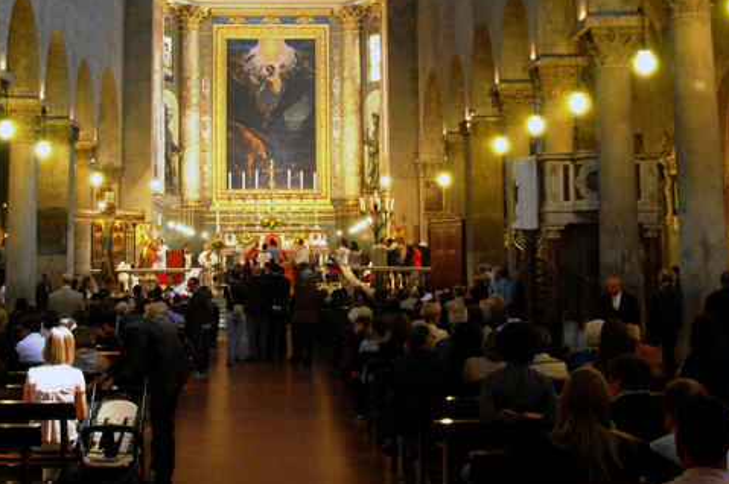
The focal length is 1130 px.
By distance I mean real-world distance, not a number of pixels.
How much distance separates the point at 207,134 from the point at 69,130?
19122 mm

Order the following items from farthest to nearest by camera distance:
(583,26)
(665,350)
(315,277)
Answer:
(315,277) → (583,26) → (665,350)

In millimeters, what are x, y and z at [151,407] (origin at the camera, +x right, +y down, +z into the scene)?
(-1652, 1270, 8848)

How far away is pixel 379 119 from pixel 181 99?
7.58 meters

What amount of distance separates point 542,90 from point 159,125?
22.3 m

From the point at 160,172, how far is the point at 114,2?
10.8 meters

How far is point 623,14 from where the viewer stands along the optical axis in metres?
14.6

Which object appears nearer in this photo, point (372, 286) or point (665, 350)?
point (665, 350)

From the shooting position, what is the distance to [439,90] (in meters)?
29.0

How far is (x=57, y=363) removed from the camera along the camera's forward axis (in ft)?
26.6

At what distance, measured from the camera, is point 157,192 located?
36.6 meters

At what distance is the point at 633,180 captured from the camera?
14.8 metres

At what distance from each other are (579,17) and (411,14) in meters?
16.8

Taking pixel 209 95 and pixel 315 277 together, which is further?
pixel 209 95

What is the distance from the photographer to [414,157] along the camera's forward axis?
103 ft

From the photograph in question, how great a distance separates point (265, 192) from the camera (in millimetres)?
42453

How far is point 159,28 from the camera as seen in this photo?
1418 inches

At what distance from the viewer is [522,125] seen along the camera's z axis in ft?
68.0

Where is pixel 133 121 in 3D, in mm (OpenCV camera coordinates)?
(-6264, -3277, 30277)

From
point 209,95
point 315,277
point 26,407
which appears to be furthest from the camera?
point 209,95

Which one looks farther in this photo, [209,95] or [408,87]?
[209,95]

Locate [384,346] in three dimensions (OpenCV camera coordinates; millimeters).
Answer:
(183, 969, 10738)

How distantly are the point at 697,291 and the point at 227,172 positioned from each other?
32.3 meters
